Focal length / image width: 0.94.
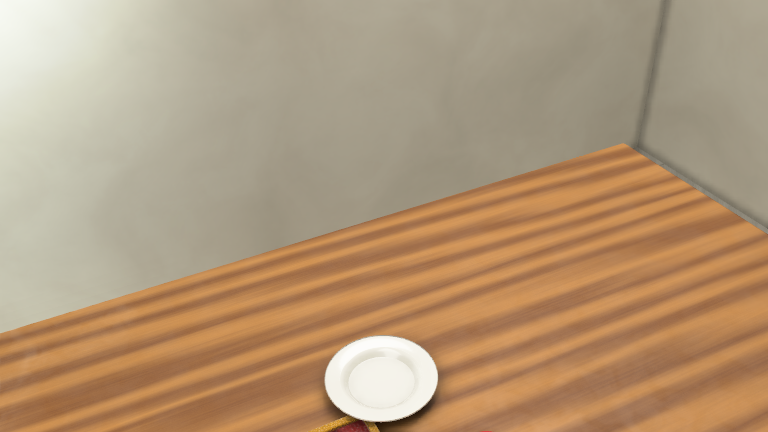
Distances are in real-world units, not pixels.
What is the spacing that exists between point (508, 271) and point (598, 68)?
171.9cm

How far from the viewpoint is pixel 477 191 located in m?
1.244

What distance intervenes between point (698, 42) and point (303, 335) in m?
2.046

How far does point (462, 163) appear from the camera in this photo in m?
2.513

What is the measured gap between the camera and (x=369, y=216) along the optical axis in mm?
2450

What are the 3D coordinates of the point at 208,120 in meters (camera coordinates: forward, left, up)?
(2.009, 0.489, 0.266)

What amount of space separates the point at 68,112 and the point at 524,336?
1.383 m

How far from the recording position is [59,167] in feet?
6.206

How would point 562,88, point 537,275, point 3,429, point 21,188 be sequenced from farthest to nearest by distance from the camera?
1. point 562,88
2. point 21,188
3. point 537,275
4. point 3,429

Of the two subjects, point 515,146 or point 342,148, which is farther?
point 515,146

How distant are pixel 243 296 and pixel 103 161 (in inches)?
42.70

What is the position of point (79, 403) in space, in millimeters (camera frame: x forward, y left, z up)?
(886, 374, -230)

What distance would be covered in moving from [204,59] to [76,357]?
113.9cm

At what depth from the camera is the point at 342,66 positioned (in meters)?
2.108

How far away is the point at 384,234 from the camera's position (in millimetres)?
1151

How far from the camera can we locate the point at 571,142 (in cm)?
270.1

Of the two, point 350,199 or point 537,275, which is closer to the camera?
point 537,275

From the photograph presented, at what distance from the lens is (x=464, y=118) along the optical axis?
7.916 feet

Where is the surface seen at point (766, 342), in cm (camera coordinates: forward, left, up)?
(93.4, -49.5, -16.4)

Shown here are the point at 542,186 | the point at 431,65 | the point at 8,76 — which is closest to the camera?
the point at 542,186

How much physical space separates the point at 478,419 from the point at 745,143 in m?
1.959

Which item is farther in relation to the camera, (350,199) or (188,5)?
(350,199)

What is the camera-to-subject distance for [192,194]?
2107mm
